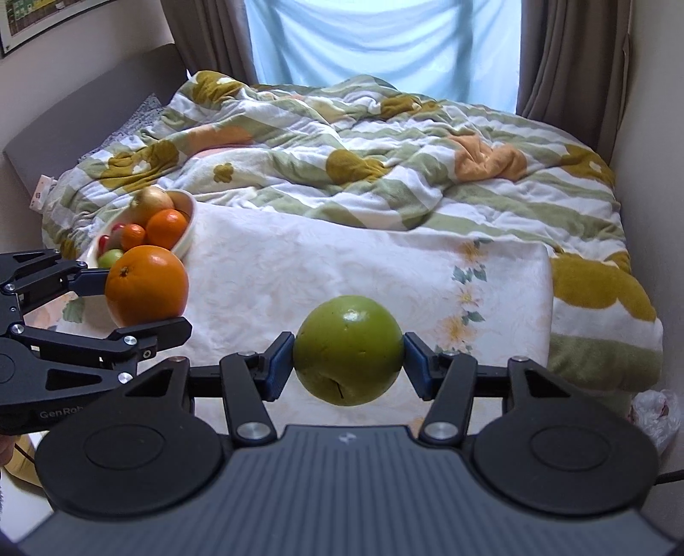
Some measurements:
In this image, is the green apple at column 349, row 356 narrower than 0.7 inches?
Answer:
no
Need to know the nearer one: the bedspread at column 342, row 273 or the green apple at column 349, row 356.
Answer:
The green apple is in front.
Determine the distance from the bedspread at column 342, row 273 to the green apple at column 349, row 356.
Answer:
Approximately 21.3 centimeters.
